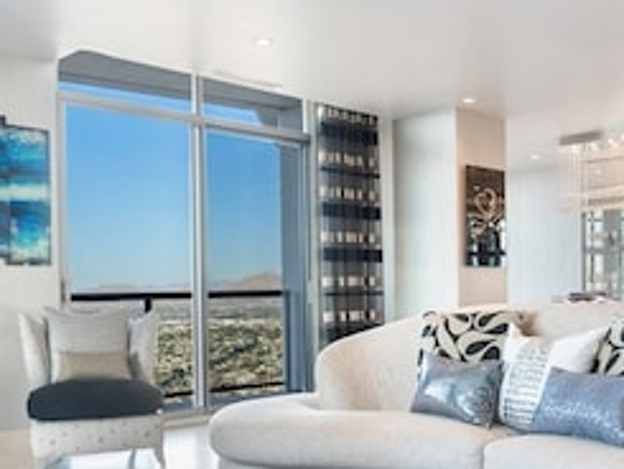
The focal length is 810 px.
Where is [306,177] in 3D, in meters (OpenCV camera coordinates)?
(-0.02, -0.51, 7.55)

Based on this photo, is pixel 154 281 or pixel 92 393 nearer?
pixel 92 393

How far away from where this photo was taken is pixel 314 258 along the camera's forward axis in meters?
7.48

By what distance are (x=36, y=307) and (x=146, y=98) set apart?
6.17ft

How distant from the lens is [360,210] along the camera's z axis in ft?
25.0

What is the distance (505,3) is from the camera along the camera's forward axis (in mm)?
4574

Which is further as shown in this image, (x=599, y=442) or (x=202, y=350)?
(x=202, y=350)

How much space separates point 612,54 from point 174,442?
4.09m

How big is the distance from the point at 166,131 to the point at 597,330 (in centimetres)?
445

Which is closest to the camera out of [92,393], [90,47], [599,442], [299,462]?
[599,442]

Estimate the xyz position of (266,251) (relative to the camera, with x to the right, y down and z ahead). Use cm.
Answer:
(-39, 17, 740)

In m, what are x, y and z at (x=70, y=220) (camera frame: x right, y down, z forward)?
(-1.75, -0.08, 6.14)

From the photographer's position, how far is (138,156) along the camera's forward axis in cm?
660

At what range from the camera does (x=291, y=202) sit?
7588 mm

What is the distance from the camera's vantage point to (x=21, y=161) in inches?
226

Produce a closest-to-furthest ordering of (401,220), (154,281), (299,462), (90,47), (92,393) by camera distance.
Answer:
(299,462) → (92,393) → (90,47) → (154,281) → (401,220)

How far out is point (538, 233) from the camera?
36.3 feet

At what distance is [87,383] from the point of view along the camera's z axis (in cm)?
476

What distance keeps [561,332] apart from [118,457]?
318 centimetres

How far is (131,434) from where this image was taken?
480 cm

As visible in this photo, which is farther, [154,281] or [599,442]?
[154,281]

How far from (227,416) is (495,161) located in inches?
197

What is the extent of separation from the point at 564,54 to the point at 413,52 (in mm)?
1045
